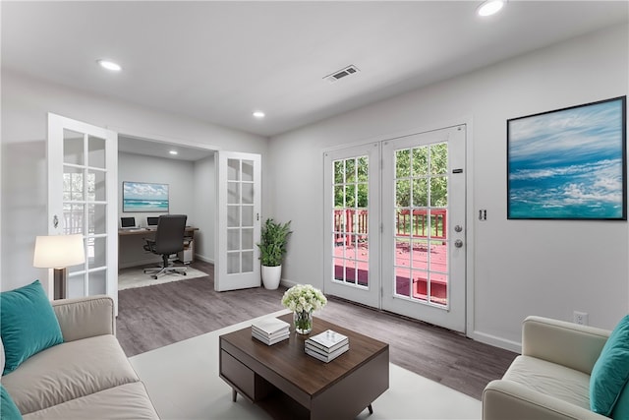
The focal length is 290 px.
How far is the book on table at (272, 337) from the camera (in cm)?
179.2
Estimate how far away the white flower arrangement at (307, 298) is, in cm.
180.8
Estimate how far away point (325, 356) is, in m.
1.604
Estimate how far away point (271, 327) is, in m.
1.839
